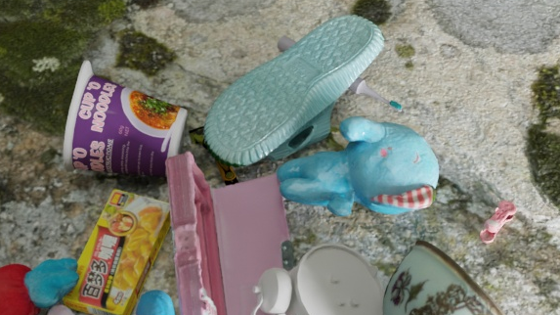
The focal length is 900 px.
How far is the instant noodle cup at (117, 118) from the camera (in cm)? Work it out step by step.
Endpoints: (68, 110), (182, 138)
Real size ≈ 13.8 cm
Size in the image = √((182 - 68)² + (138 - 110)²) = 117 px
Distance from the camera = focal length × real size / size in the image = 900 × 13.8 / 117 = 106.2 cm
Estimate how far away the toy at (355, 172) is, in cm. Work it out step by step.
Endpoints: (277, 170), (438, 164)
Real size ≈ 18.0 cm
Size in the image = √((438 - 277)² + (170 - 164)²) = 161 px
Distance from the camera = focal length × real size / size in the image = 900 × 18.0 / 161 = 100.6 cm
